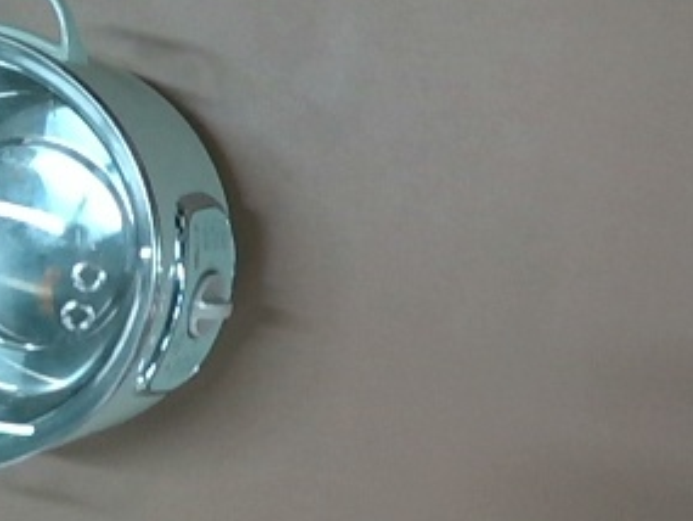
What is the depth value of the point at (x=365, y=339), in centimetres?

Around 64.9 centimetres.

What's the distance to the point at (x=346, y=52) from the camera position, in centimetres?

That's 64.5 centimetres.

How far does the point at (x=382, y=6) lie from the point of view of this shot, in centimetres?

Its depth is about 63.9 centimetres.

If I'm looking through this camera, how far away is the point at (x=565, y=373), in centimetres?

Its depth is about 62.3 centimetres.

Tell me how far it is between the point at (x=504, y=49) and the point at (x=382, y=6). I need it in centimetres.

I get 8.6 centimetres.

